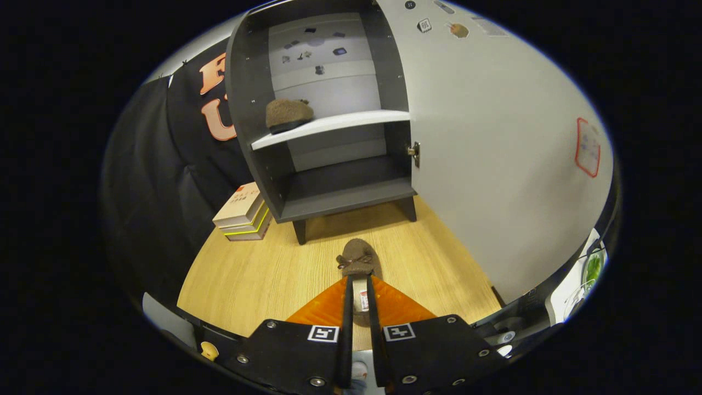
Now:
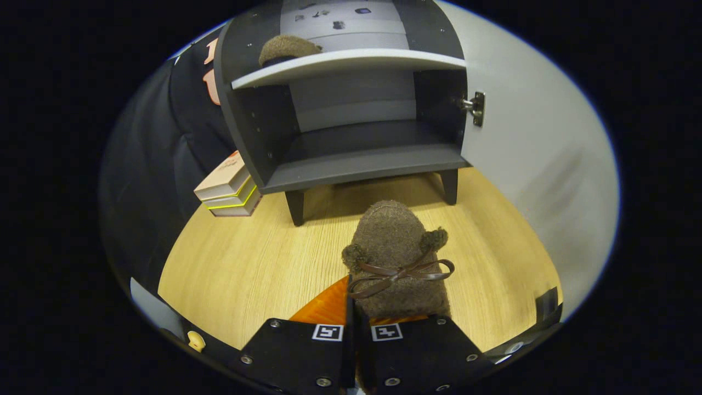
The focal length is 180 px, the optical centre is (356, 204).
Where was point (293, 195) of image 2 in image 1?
[298, 222]
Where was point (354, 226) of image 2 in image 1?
[342, 242]
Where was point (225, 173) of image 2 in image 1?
[239, 206]
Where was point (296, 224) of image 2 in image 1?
[300, 243]
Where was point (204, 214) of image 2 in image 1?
[220, 239]
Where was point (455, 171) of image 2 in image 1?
[411, 198]
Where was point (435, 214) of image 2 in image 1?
[401, 229]
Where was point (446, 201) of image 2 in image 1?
[409, 219]
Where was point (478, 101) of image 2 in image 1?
[417, 149]
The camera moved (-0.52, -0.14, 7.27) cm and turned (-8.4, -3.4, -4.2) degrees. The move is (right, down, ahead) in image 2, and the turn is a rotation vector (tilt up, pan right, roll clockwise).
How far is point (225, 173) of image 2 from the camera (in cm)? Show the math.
Same point in image 1: (239, 206)
Lens distortion: too large to triangulate
Depth ≈ 18.6 cm
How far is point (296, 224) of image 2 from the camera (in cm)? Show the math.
Same point in image 1: (300, 243)
Lens distortion: too large to triangulate
Depth ≈ 17.3 cm
